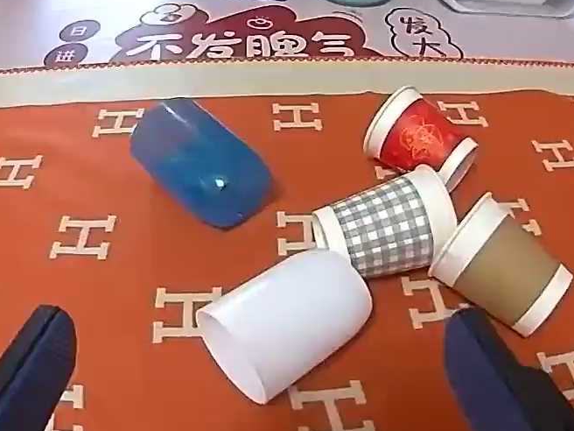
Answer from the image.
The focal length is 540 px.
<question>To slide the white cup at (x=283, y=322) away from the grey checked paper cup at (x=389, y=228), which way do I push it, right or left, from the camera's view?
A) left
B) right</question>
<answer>A</answer>
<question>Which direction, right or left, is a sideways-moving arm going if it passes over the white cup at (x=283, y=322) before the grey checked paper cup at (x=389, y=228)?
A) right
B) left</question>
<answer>A</answer>
